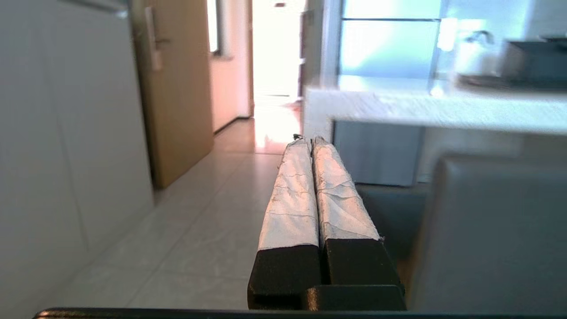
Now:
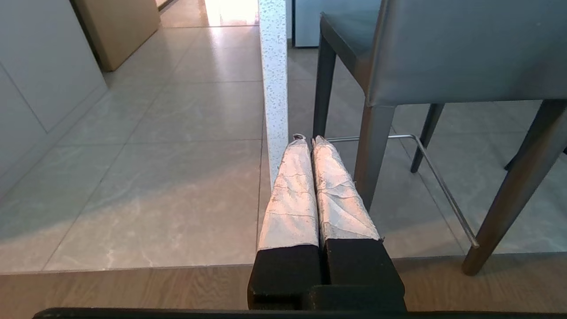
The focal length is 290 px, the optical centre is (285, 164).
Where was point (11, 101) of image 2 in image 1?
[69, 221]
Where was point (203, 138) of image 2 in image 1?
[230, 274]
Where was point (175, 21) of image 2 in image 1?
[226, 146]
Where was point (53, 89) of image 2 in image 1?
[107, 209]
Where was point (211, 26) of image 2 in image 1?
[257, 153]
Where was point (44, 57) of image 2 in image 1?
[109, 182]
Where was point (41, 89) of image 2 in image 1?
[97, 209]
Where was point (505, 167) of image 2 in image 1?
out of view
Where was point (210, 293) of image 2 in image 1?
out of view
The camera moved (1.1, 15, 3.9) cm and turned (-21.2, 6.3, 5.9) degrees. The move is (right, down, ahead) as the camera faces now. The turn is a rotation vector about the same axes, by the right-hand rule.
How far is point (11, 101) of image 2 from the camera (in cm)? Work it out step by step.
In image 1: (69, 221)
Lens distortion: too large to triangulate
Depth ≈ 108.8 cm
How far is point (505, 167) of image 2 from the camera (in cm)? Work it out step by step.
In image 1: out of view, so can't triangulate
Depth ≈ 112.8 cm
